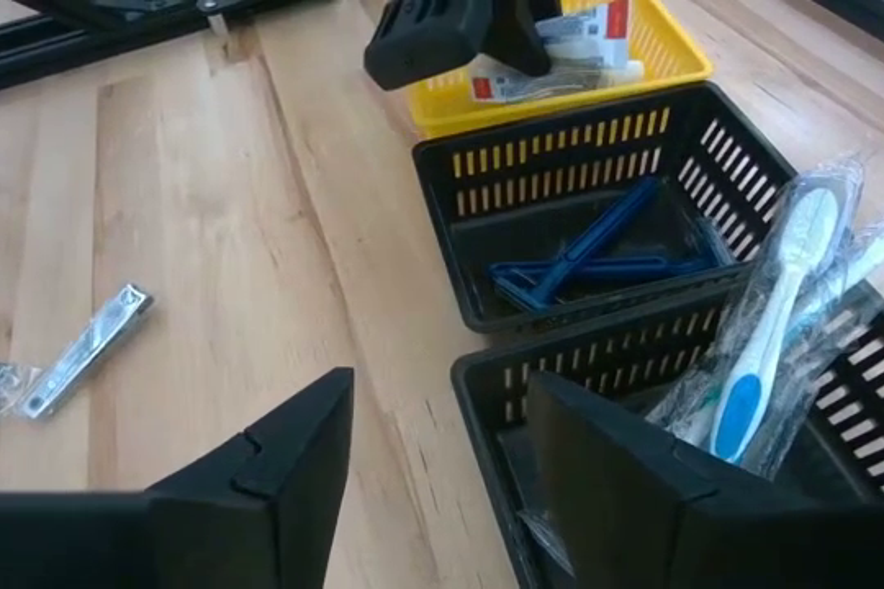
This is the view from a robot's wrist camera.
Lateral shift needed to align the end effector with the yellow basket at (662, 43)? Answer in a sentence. The side-to-side move that centers the gripper on the yellow basket at (662, 43) is 133 millimetres to the right.
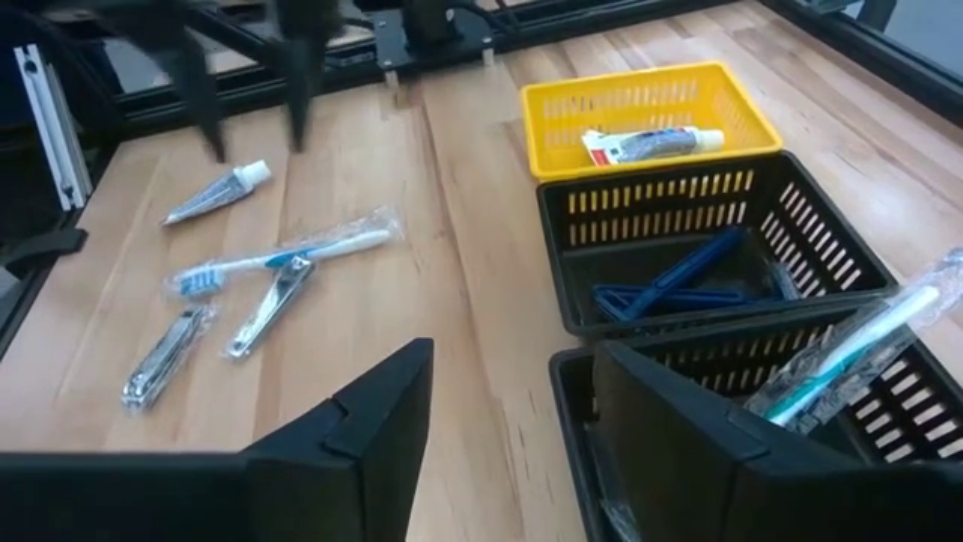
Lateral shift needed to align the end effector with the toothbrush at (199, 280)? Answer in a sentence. The side-to-side move that centers the gripper on the toothbrush at (199, 280) is 213 millimetres to the left.
